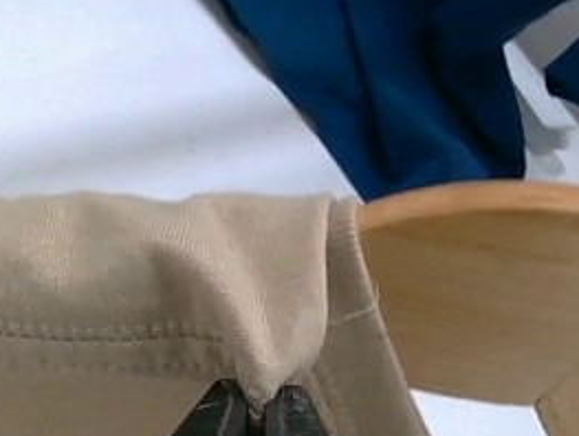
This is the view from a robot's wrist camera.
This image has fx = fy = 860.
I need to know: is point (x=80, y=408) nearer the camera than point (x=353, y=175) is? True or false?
True.
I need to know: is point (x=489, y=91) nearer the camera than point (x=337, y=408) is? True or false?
False.
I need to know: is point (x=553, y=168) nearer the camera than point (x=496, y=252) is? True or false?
False.
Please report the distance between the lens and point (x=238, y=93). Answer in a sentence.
The distance between the lens and point (x=238, y=93) is 0.500 meters.
